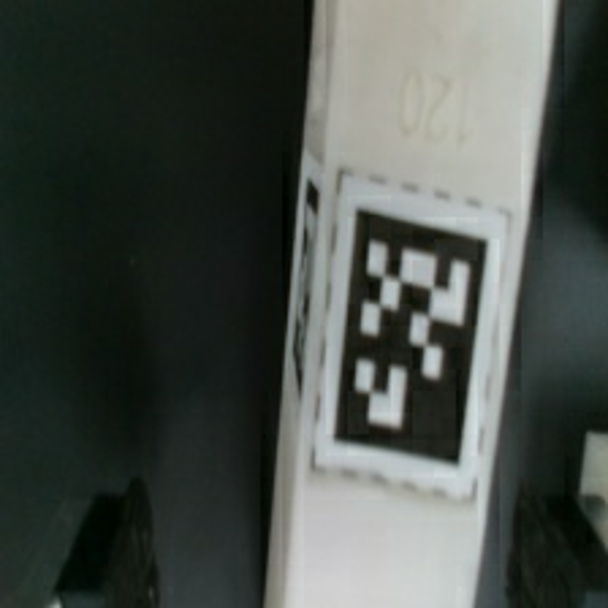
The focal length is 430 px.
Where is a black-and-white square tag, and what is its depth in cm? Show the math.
Pixel: (416, 278)
Edges: (329, 327), (488, 344)
Size in pixels = √((488 - 329)² + (344 - 327)²) = 160 px
Actual size ≈ 2.4 cm
Distance = focal length · actual size / size in pixels = 430 · 2.4 / 160 = 6.5 cm
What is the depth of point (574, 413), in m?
0.10
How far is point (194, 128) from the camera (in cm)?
8.4
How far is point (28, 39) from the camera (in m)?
0.08
